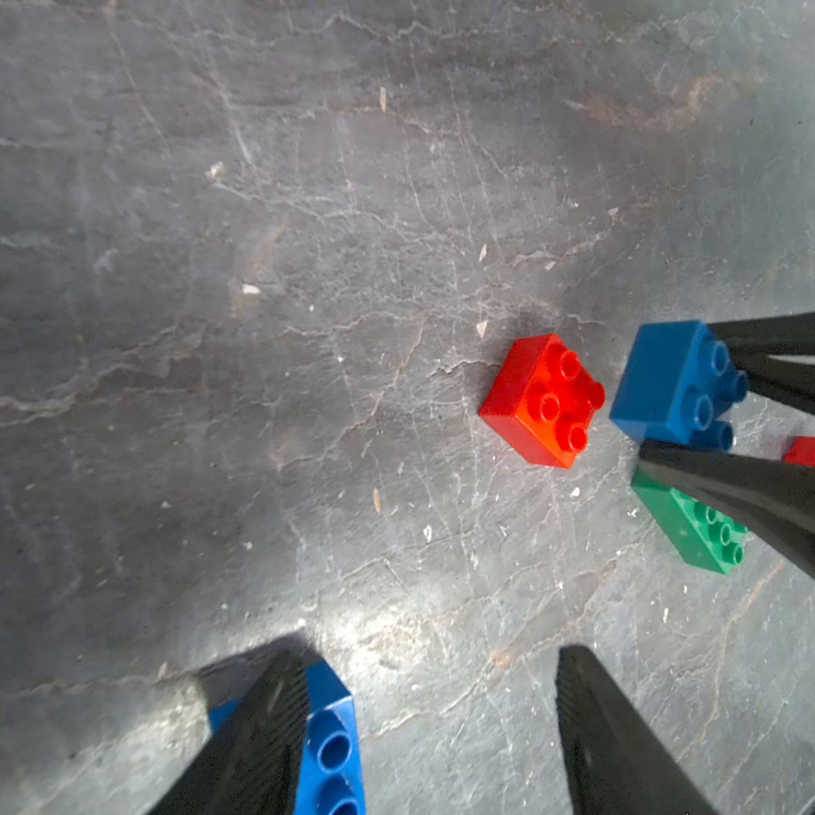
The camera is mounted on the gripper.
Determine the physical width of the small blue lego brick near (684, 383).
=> 0.034 meters
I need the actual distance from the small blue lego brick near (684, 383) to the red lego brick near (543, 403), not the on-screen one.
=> 0.041 meters
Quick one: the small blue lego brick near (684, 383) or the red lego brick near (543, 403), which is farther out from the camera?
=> the red lego brick
